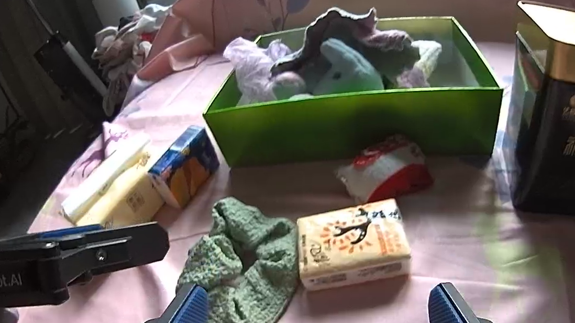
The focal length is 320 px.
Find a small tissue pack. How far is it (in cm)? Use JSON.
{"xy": [353, 246], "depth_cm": 20.6}
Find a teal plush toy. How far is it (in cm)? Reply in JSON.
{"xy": [345, 74], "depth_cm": 26.5}
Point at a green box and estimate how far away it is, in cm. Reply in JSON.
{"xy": [353, 126], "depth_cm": 27.3}
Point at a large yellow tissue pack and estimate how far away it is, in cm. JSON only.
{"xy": [112, 191], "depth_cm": 26.4}
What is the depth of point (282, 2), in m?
0.55
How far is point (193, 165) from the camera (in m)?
0.30
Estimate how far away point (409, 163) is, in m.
0.25
